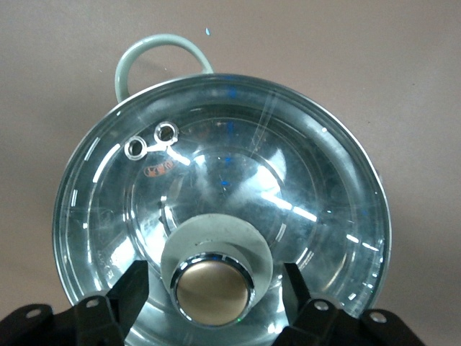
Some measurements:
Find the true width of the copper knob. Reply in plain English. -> The breadth of the copper knob is about 38 mm.
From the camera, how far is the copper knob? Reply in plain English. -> From where the picture was taken, the copper knob is about 145 mm away.
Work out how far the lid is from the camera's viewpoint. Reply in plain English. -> Measured from the camera, the lid is 243 mm away.
